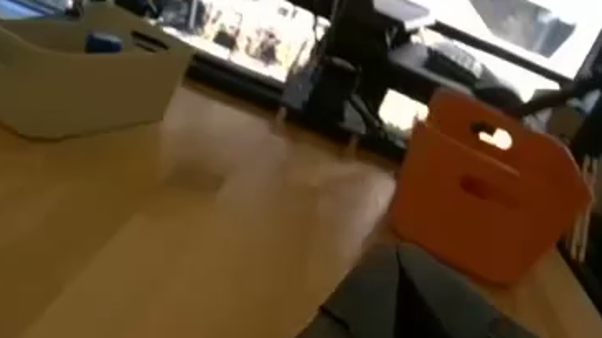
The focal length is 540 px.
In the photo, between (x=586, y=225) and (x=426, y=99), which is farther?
(x=426, y=99)

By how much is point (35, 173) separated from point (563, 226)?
461 millimetres

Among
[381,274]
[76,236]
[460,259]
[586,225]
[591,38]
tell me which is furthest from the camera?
[591,38]

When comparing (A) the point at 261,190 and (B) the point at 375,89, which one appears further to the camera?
(B) the point at 375,89

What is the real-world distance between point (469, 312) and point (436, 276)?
1.4 centimetres

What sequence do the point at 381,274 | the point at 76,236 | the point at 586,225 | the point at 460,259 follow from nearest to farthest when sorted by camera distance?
the point at 381,274 < the point at 76,236 < the point at 460,259 < the point at 586,225

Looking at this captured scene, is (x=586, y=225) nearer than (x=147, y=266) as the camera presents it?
No

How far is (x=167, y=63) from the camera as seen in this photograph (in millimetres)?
558

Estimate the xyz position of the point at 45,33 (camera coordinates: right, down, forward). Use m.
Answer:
(-0.260, -0.138, 0.562)

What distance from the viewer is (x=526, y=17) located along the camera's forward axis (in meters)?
3.423

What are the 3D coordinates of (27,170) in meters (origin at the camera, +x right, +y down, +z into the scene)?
(-0.216, 0.001, 0.437)

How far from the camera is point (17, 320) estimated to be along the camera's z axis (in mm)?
302

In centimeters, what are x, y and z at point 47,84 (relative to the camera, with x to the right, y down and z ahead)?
(-21.0, -7.0, 45.8)

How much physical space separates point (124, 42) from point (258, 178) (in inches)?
8.92

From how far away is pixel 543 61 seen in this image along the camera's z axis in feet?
11.517

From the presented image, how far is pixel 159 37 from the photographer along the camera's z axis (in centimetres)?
61.8

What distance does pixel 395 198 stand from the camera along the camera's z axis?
55.3cm

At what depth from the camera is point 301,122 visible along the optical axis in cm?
77.1

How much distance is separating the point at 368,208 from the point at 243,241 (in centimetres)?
19.0

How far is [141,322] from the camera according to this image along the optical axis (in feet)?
1.097

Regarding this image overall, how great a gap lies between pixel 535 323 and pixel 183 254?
0.332 metres

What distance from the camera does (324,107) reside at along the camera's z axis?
2.511 ft

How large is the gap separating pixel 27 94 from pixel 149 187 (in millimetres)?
124
